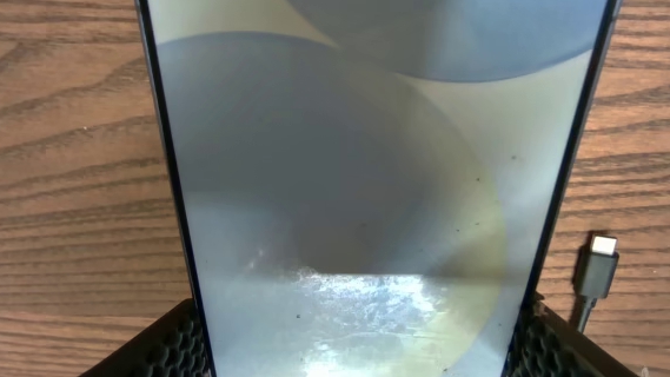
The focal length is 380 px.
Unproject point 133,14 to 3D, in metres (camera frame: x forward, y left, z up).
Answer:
(0.127, 0.066, 0.057)

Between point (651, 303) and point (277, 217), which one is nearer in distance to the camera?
point (277, 217)

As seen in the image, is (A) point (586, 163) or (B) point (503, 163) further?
(A) point (586, 163)

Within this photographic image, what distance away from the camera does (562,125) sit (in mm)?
64

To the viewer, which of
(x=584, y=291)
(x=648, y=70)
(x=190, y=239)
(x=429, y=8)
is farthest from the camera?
(x=584, y=291)

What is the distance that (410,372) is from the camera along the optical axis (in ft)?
0.297

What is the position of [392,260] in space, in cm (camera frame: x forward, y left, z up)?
(7.7, -1.2, -1.5)

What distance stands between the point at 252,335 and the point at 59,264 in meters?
0.132

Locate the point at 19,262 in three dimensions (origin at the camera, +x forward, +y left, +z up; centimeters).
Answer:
(17.2, 13.9, -3.2)

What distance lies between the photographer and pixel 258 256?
78mm

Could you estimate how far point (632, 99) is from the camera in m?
0.126

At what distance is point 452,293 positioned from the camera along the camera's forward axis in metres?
0.080

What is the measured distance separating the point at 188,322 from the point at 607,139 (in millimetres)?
145

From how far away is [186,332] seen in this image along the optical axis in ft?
0.275

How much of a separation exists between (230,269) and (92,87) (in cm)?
10.2

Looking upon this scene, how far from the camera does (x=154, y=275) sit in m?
0.169

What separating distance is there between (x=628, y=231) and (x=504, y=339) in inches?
3.91

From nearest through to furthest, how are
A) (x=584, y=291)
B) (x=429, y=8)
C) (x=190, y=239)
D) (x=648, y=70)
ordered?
(x=429, y=8), (x=190, y=239), (x=648, y=70), (x=584, y=291)

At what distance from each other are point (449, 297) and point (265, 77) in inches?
2.25

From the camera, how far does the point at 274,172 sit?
70 millimetres

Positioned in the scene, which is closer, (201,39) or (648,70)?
(201,39)

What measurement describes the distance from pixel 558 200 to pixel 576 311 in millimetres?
122

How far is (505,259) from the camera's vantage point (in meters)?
0.076
